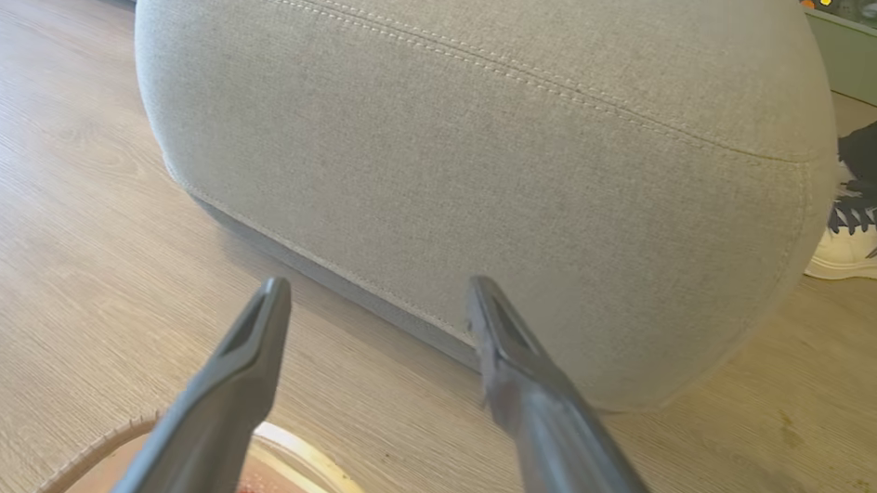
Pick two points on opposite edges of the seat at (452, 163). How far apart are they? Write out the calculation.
Real span ≈ 53.9 cm
Edges: (166, 163), (837, 163)
Span in the image = 837 − 166 = 671 px
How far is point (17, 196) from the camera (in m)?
0.60
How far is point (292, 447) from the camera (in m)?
0.26
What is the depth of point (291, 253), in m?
0.47
